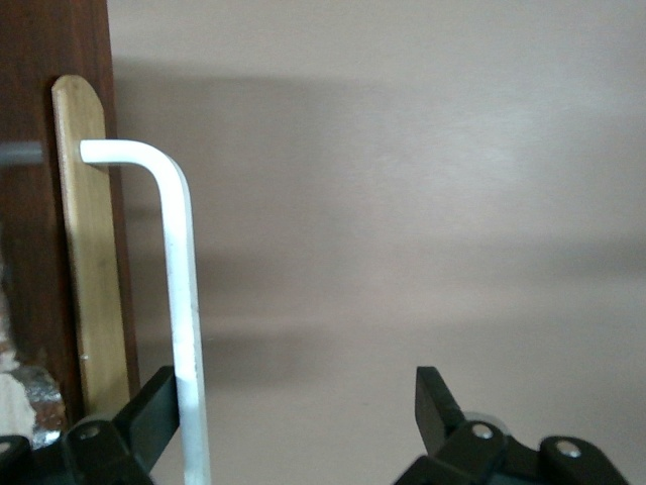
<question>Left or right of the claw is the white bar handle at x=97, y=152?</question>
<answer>left</answer>
